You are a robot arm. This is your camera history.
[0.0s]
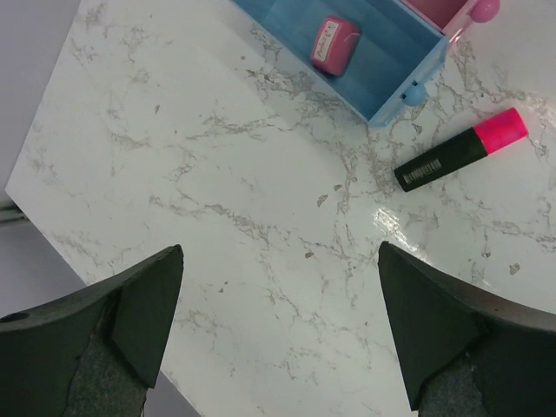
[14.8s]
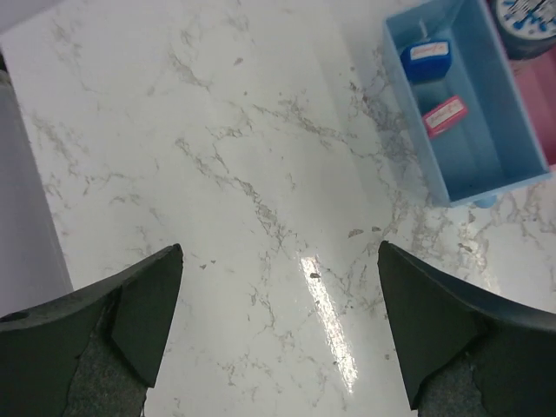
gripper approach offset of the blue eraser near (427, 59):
20.4 centimetres
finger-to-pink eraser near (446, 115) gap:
21.9 centimetres
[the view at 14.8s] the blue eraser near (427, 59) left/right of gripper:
right
